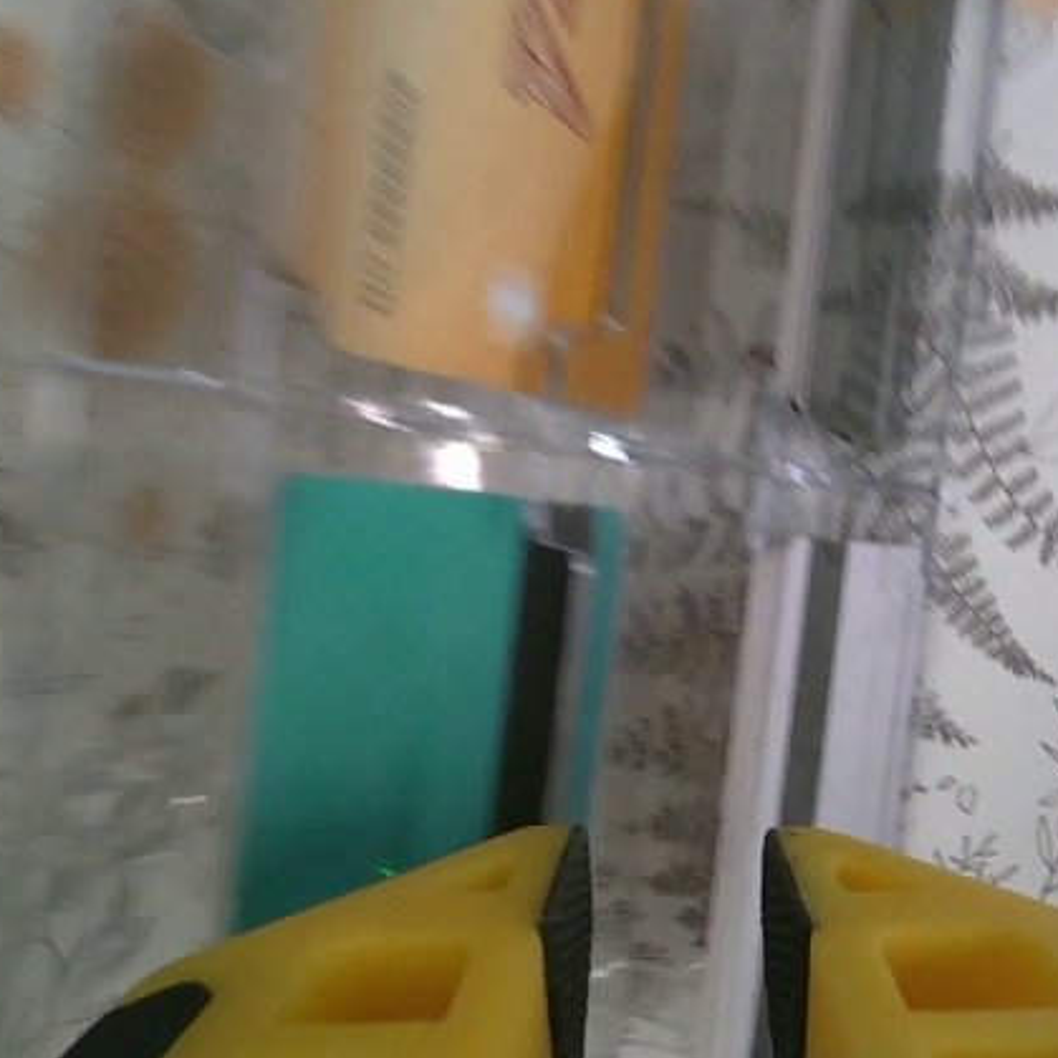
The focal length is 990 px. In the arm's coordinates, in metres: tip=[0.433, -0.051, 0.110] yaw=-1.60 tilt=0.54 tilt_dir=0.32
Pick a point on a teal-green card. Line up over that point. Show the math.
Teal-green card: pixel (385, 693)
Going straight down, the gripper lands at: (739, 774)
Gap right in the picture ≈ -0.036 m
Gap up in the picture ≈ 0.015 m
Picture right, in the arm's axes = (cos(yaw), sin(yaw)) = (cos(-1.60), sin(-1.60)) = (-0.029, -1.000)
Picture up, in the arm's axes = (-sin(yaw), cos(yaw)) = (1.000, -0.029)
Move = gap right × picture right + gap up × picture up = -0.036 × (-0.029, -1.000) + 0.015 × (1.000, -0.029) = (0.016, 0.036) m
New position = tip + move = (0.433, -0.051) + (0.016, 0.036) = (0.449, -0.015) m
Length of the move = √(0.016² + 0.036²) = 0.039 m
Lined up before the move (within 0.02 m)? 0.039 ≥ 0.02, so no
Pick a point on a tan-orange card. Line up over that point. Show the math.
Tan-orange card: pixel (486, 135)
Going straight down, the gripper lands at: (739, 774)
Gap right in the picture ≈ -0.023 m
Gap up in the picture ≈ 0.079 m
Picture right, in the arm's axes = (cos(yaw), sin(yaw)) = (cos(-1.60), sin(-1.60)) = (-0.029, -1.000)
Picture up, in the arm's axes = (-sin(yaw), cos(yaw)) = (1.000, -0.029)
Move = gap right × picture right + gap up × picture up = -0.023 × (-0.029, -1.000) + 0.079 × (1.000, -0.029) = (0.080, 0.021) m
New position = tip + move = (0.433, -0.051) + (0.080, 0.021) = (0.513, -0.030) m
Length of the move = √(0.080² + 0.021²) = 0.083 m
Lined up before the move (within 0.02 m)? 0.083 ≥ 0.02, so no
